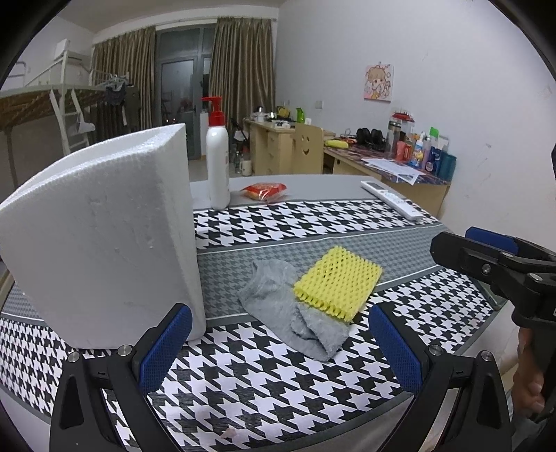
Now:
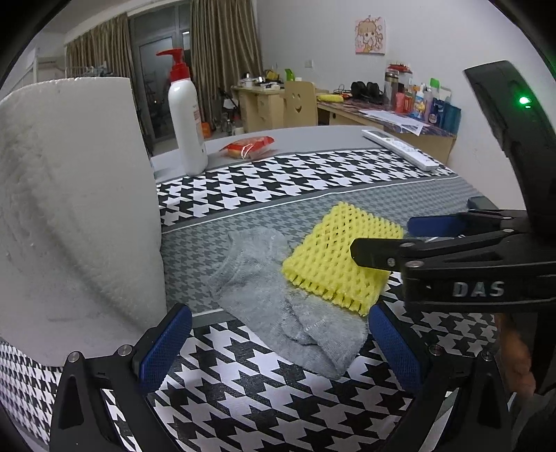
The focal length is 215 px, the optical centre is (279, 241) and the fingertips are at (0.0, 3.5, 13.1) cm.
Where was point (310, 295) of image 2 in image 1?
[311, 307]
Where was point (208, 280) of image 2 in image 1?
[239, 292]
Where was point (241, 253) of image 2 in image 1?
[263, 276]
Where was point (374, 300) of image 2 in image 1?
[355, 312]
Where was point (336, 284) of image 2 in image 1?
[330, 299]
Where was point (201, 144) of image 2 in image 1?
[227, 184]
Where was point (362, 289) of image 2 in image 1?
[347, 304]
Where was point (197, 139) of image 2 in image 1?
[225, 180]
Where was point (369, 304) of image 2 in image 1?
[351, 313]
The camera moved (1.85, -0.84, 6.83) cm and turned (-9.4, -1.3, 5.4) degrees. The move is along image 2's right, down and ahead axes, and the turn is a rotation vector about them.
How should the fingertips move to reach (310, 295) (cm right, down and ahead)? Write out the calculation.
Match in image 1: (311, 307)
Lens distortion: small
With the camera's turn undone = (311, 307) rotated by (9.4, 1.3, -5.4) degrees = (319, 267)
Disparity in y = 267 - 295 = -28 px
Pixels from centre = 267 - 241 = 26 px
Depth = (focal length * move down - pixels from centre * move ahead) / disparity = (215 * (-0.84) - 26 * 6.83) / (-28) = (-180.6 - 177.58) / (-28) = -358.18 / (-28) = 12.8 cm
Right of the camera = (x - centre x) * depth / focal length = (310 - 279) * 12.8 / 215 = 1.8 cm
Down from the camera = (y - centre y) * depth / focal length = (295 - 241) * 12.8 / 215 = 3.2 cm
Offset = (right, down, depth) - fingertips = (1.8, 3.2, 12.8) - (0.0, 3.5, 13.1) = (1.8, -0.3, -0.3) cm
Between the fingers? yes
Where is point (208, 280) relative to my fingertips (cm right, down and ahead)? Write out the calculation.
Match in image 1: (239, 292)
Lens distortion: small
With the camera's turn undone = (239, 292) rotated by (9.4, 1.3, -5.4) degrees = (248, 259)
Disparity in x = 248 - 208 = 40 px
Pixels from centre = 248 - 279 = -31 px
Depth = (focal length * move right - pixels from centre * move ahead) / disparity = (215 * 1.85 - (-31) * 6.83) / 40 = (397.75 - (-211.73)) / 40 = 609.48 / 40 = 15.2 cm
Right of the camera: about -5.3 cm
Down from the camera: about 2.9 cm
Offset = (right, down, depth) - fingertips = (-5.3, 2.9, 15.2) - (0.0, 3.5, 13.1) = (-5.3, -0.6, 2.1) cm
Between the fingers? no
